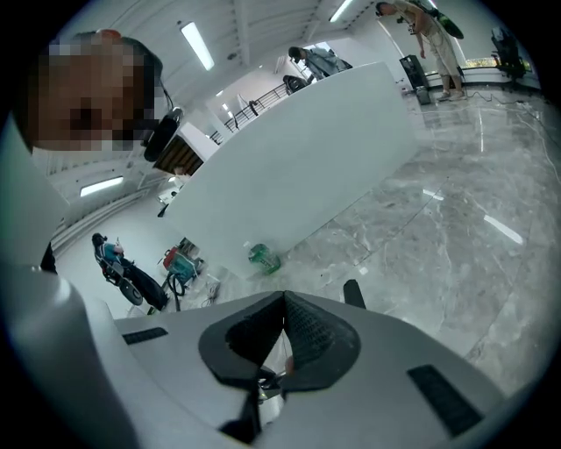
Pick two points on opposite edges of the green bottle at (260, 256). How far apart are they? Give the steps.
Actual span ~ 16.2 cm
Opposite edges: (251, 248), (276, 269)
Span in the image = sqrt((276 - 251)**2 + (269 - 248)**2) = 33 px
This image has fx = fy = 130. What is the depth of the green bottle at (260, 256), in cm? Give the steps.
Depth = focal length * actual span / span in the image = 130 * 16.2 / 33 = 63.8 cm
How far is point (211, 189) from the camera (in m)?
0.490
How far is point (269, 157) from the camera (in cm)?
47.7
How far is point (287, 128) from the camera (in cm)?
43.7
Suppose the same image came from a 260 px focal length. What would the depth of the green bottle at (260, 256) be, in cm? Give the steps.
Depth = focal length * actual span / span in the image = 260 * 16.2 / 33 = 127.6 cm
